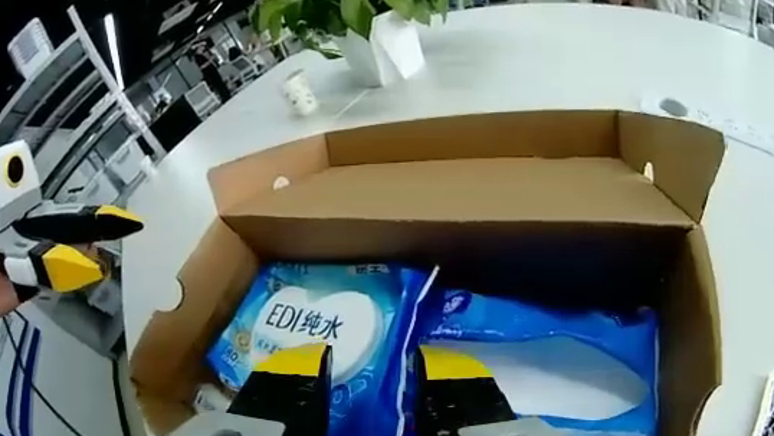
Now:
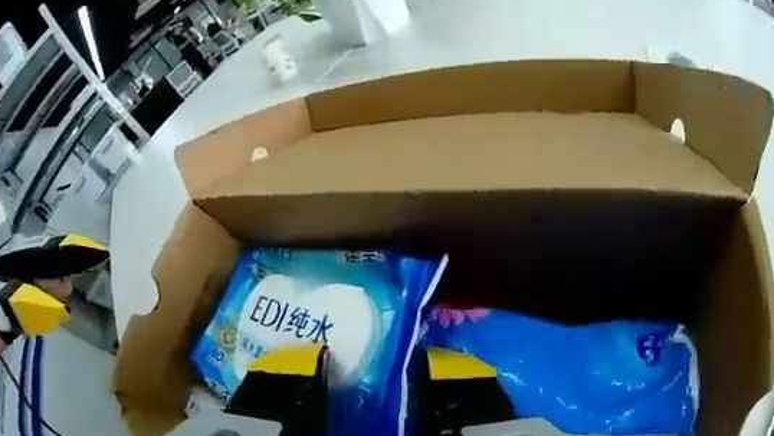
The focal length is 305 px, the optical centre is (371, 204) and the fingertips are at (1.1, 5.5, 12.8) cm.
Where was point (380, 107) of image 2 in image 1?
[393, 148]
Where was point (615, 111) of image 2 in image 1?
[598, 156]
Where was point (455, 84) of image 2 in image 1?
[462, 131]
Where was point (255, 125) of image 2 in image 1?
[277, 157]
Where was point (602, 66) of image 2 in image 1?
[590, 116]
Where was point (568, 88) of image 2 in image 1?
[561, 134]
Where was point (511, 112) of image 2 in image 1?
[508, 157]
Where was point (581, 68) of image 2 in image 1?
[572, 117]
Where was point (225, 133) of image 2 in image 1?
[250, 161]
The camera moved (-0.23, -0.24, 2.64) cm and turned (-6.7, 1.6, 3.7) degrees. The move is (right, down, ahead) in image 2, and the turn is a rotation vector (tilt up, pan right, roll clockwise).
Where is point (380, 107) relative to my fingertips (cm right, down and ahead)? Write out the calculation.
Same point in image 1: (393, 148)
Lens distortion: small
Corrected for the turn = (393, 148) rotated by (6.7, -1.6, -3.7) degrees = (380, 109)
Disparity in y = 109 − 107 = 2 px, too small to triangulate
Depth ≈ 27.7 cm
Right of the camera ≈ 0.9 cm
Down from the camera ≈ -9.1 cm
From the fingertips = (right, down, depth) − fingertips = (0.9, -9.1, 27.7) − (1.1, 5.5, 12.8) = (-0.2, -14.6, 14.9) cm
Is that point where the fingertips would close? no
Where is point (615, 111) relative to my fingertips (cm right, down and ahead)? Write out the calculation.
Same point in image 1: (598, 156)
Lens distortion: too large to triangulate
Depth ≈ 17.9 cm
Right of the camera ≈ 19.6 cm
Down from the camera ≈ -7.5 cm
From the fingertips = (right, down, depth) − fingertips = (19.6, -7.5, 17.9) − (1.1, 5.5, 12.8) = (18.5, -13.0, 5.1) cm
Is that point where the fingertips would close? no
